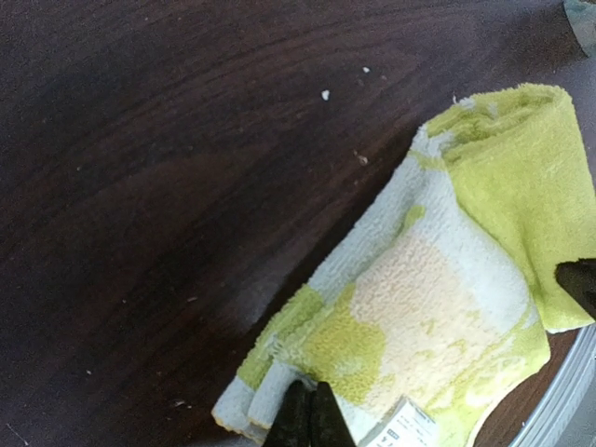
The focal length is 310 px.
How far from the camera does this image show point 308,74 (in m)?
0.10

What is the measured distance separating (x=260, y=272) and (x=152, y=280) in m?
0.03

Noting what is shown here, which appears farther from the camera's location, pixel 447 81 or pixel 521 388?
pixel 521 388

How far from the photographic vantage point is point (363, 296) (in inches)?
3.44

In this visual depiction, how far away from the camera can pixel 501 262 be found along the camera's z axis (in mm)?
102

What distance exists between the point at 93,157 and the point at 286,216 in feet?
0.20

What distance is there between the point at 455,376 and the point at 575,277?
6.3 cm

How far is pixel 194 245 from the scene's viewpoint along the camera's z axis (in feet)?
0.28

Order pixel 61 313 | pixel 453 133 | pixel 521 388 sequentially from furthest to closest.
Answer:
1. pixel 521 388
2. pixel 453 133
3. pixel 61 313

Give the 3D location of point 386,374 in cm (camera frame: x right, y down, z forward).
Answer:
(2.7, 4.8, 9.6)

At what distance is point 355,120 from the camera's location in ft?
0.34

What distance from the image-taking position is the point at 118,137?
75 mm

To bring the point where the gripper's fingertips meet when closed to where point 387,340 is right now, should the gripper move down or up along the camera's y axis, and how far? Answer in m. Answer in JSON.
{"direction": "up", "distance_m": 0.019}

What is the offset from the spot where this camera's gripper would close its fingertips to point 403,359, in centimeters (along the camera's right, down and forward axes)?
(3.2, -1.0, 0.4)

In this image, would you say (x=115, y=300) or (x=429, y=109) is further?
(x=429, y=109)

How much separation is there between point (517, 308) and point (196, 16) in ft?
0.52

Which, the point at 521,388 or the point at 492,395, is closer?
the point at 492,395

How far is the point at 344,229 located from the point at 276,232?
0.02 metres

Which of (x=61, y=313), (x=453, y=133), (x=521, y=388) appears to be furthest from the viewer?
(x=521, y=388)

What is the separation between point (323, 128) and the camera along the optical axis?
99mm

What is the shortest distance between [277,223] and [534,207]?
87 millimetres

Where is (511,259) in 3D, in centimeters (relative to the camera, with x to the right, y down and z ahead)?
(8.1, 1.0, 10.6)

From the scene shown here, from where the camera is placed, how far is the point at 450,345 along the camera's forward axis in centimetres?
10.2

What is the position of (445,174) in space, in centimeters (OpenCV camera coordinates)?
(4.6, -1.9, 9.5)

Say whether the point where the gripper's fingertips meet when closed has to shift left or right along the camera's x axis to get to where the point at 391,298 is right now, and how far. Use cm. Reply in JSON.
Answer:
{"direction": "right", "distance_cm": 2.4}

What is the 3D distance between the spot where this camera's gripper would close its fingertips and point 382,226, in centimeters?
6.0

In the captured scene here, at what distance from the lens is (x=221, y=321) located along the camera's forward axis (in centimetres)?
9.0
